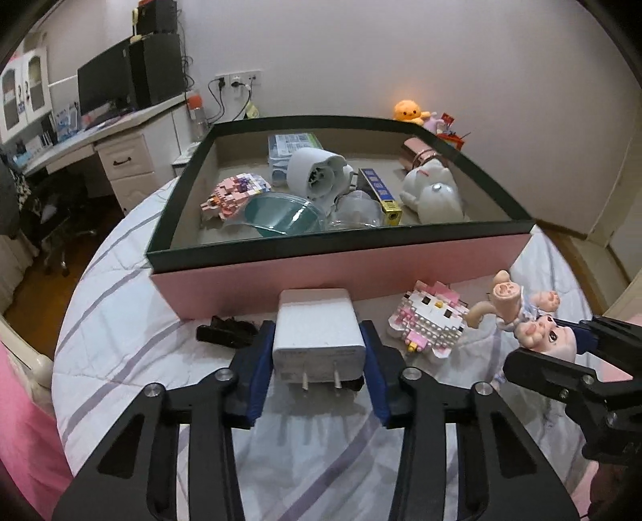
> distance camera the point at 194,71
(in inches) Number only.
35.6
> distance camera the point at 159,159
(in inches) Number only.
33.1
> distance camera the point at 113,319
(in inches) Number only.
5.2
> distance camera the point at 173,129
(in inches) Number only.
35.3
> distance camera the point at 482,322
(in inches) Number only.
5.8
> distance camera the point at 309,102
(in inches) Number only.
42.8
